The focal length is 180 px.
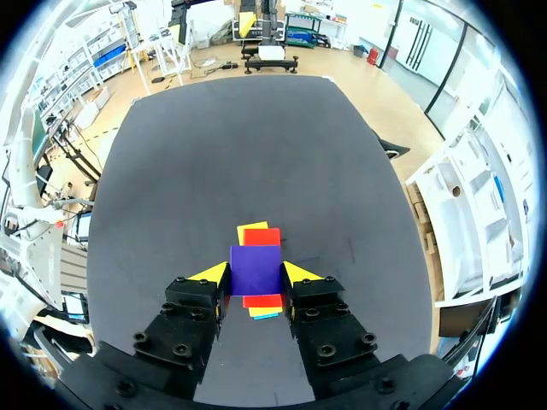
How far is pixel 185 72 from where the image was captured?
2.080 meters

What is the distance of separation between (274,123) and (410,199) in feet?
4.826

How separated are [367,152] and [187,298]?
416 mm

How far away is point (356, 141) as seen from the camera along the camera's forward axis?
35.8cm

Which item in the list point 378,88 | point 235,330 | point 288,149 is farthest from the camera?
point 378,88

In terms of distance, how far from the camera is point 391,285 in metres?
0.224

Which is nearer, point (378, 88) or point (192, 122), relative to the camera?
point (192, 122)

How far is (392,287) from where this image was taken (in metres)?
0.222

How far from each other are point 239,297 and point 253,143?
0.273m

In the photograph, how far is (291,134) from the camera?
1.161ft

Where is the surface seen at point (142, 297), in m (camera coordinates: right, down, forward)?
(-0.188, 0.156, 0.207)

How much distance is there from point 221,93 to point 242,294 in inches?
18.89

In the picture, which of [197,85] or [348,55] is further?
[348,55]

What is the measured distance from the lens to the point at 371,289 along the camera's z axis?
223 mm

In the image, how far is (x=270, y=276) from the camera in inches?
4.12

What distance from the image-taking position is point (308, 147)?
0.340 meters

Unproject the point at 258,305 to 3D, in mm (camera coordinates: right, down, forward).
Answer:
(-2, 79, 117)

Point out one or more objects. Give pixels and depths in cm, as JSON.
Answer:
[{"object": "red cubes", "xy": [261, 237], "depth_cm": 13.7}, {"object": "purple cube", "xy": [255, 269], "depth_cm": 10.7}]
